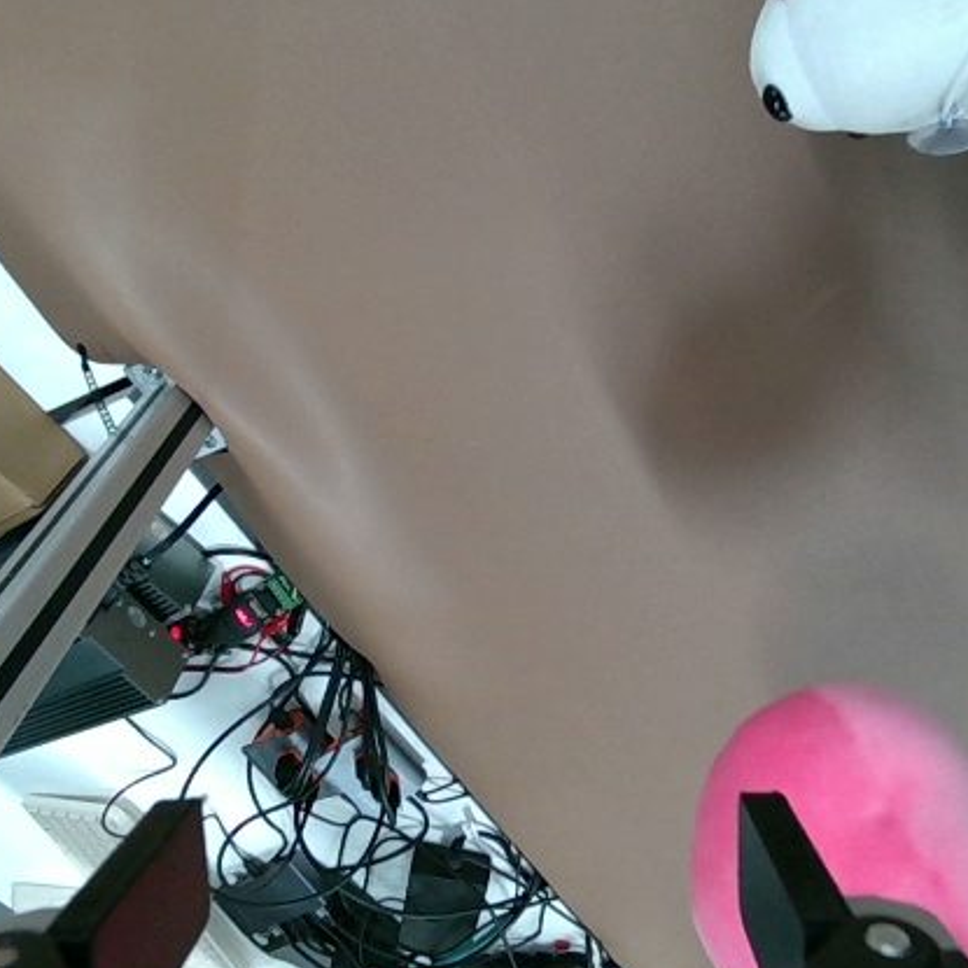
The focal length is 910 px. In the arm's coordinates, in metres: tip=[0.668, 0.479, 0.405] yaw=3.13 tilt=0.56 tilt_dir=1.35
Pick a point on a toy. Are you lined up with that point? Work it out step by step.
Toy: pixel (917, 26)
Spot straight below the gripper: (596, 131)
Error right in the image: about 0.110 m
Error up in the image: about 0.084 m
Image right, in the arm's axes = (cos(yaw), sin(yaw)) = (cos(3.13), sin(3.13)) = (-1.000, 0.012)
Image up, in the arm's axes = (-sin(yaw), cos(yaw)) = (-0.012, -1.000)
Move = error right * image right + error up * image up = 0.110 * (-1.000, 0.012) + 0.084 * (-0.012, -1.000) = (-0.111, -0.083) m
New position = tip + move = (0.668, 0.479) + (-0.111, -0.083) = (0.557, 0.396) m
Distance to move = sqrt((-0.111)^2 + (-0.083)^2) = 0.139 m
Lined up (within 0.02 m)? 0.139 >= 0.02, so no
